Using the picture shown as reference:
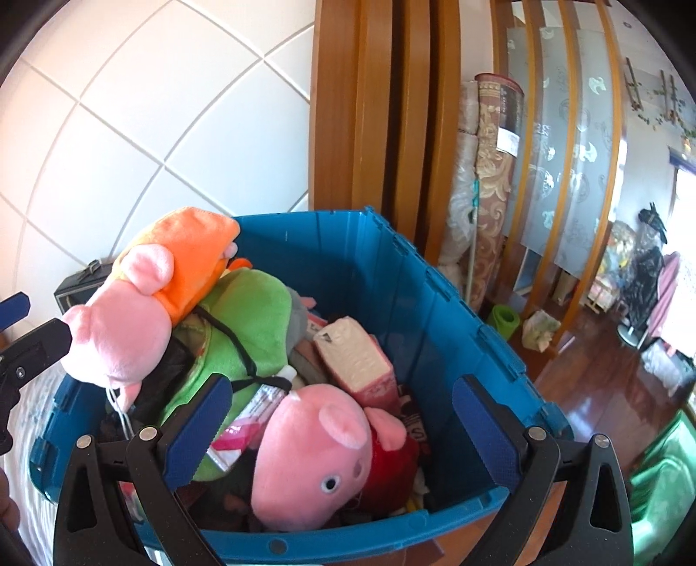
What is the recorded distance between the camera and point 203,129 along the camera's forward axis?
0.520m

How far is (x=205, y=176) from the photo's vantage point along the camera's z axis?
0.597m

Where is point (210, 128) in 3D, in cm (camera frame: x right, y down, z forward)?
(-35.3, -43.5, 52.6)

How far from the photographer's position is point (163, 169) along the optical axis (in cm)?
53.3

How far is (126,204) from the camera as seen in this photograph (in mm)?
526

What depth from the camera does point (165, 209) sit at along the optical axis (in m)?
0.597

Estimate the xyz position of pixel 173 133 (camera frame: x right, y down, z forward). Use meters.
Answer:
(-0.453, -0.424, 0.492)

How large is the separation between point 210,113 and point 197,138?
0.073 meters

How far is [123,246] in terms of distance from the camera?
58.0 centimetres

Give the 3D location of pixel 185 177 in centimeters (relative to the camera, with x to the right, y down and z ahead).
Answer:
(-43.6, -32.0, 57.6)

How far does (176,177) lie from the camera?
56.5 cm

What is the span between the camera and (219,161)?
58.8 cm

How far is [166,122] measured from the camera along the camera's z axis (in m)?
0.464
